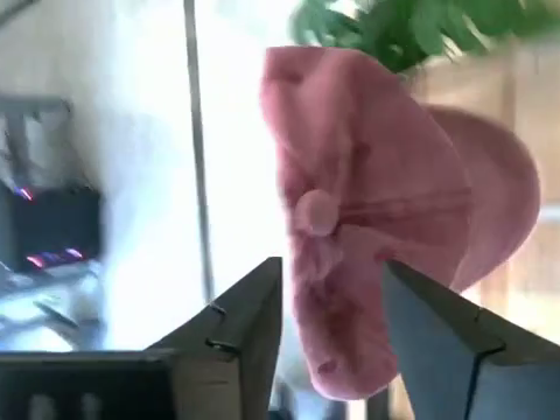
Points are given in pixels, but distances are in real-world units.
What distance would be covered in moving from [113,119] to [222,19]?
3.158 feet

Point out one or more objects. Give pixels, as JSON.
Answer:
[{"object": "top button", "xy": [314, 212]}]

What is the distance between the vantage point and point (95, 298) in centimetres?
256.7

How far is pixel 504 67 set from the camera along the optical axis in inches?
10.13

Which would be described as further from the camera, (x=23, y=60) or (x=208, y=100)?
(x=23, y=60)

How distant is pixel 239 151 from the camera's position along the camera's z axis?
153.9 cm

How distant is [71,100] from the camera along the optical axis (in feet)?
7.942

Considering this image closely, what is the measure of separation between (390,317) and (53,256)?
2.609 metres

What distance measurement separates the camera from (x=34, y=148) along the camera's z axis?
2.526 metres

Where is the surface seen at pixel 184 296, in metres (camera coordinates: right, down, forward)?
(-0.468, 0.432, 1.902)

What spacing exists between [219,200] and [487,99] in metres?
1.441

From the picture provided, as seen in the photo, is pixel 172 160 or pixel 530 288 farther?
pixel 172 160

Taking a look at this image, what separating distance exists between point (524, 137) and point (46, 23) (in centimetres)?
302.9

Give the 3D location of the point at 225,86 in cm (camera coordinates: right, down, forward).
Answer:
(-21.6, -49.6, 154.4)

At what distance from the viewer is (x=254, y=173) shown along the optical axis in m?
1.495

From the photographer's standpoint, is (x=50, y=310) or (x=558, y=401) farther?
(x=50, y=310)

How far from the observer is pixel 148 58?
6.102ft

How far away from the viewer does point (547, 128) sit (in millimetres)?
245
